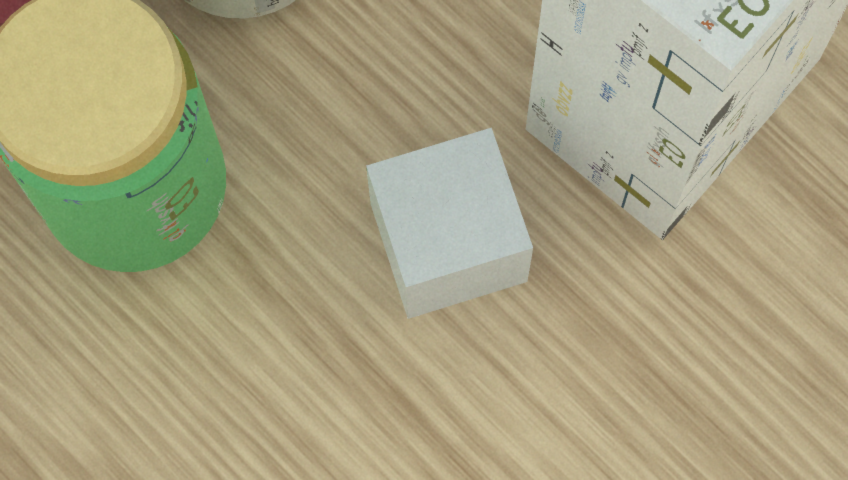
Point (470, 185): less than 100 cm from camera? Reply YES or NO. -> YES
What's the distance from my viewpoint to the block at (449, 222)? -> It's roughly 65.7 cm from the lens.
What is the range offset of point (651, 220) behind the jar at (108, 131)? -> 9.6 cm behind.
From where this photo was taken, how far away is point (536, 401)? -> Close to 68.5 cm.
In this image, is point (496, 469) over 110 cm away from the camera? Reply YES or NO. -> NO
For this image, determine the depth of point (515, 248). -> The depth is 65.4 cm.
